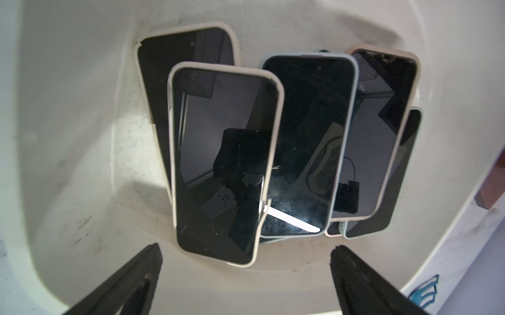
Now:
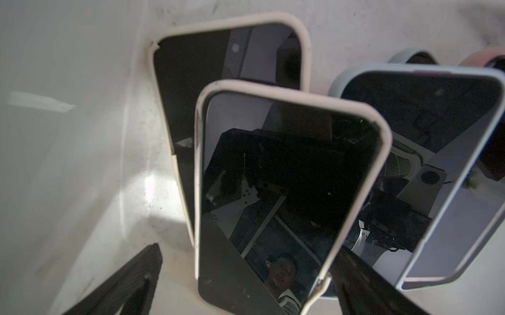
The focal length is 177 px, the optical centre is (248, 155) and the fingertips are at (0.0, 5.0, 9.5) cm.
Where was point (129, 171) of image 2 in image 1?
[118, 138]
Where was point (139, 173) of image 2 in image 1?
[125, 142]
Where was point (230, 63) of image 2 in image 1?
[190, 53]
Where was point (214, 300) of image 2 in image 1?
[190, 247]
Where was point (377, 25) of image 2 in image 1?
[292, 33]
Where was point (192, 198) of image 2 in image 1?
[167, 152]
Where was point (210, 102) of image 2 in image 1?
[178, 78]
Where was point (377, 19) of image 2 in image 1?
[291, 29]
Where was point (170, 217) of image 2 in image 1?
[151, 182]
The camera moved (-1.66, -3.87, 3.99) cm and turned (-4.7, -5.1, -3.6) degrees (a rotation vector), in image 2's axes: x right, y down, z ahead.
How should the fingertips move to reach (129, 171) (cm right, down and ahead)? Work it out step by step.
In image 1: (118, 138)
Lens distortion: small
With the camera's turn undone = (118, 138) rotated by (4.7, 5.1, 3.6) degrees = (141, 117)
Shift in y = 117 - 171 = -54 px
Pixels from centre = 117 - 155 = -38 px
Depth = (focal length * move down - pixels from centre * move ahead) / shift = (177 * (-3.87) - (-38) * 3.99) / (-54) = (-684.99 - (-151.62)) / (-54) = -533.37 / (-54) = 9.9 cm
Right of the camera = (x - centre x) * depth / focal length = (129 - 248) * 9.9 / 177 = -6.7 cm
Down from the camera = (y - centre y) * depth / focal length = (171 - 155) * 9.9 / 177 = 0.9 cm
Offset = (right, down, depth) - fingertips = (-6.7, 0.9, 9.9) - (0.0, 5.0, 9.5) = (-6.7, -4.1, 0.4) cm
Between the fingers? no
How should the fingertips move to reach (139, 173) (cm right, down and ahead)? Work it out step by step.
In image 1: (125, 142)
Lens distortion: small
With the camera's turn undone = (125, 142) rotated by (4.7, 5.1, 3.6) degrees = (147, 121)
Shift in y = 121 - 173 = -52 px
Pixels from centre = 121 - 155 = -34 px
Depth = (focal length * move down - pixels from centre * move ahead) / shift = (177 * (-3.87) - (-34) * 3.99) / (-52) = (-684.99 - (-135.66)) / (-52) = -549.33 / (-52) = 10.6 cm
Right of the camera = (x - centre x) * depth / focal length = (139 - 248) * 10.6 / 177 = -6.5 cm
Down from the camera = (y - centre y) * depth / focal length = (173 - 155) * 10.6 / 177 = 1.1 cm
Offset = (right, down, depth) - fingertips = (-6.5, 1.1, 10.6) - (0.0, 5.0, 9.5) = (-6.5, -3.9, 1.1) cm
Between the fingers? no
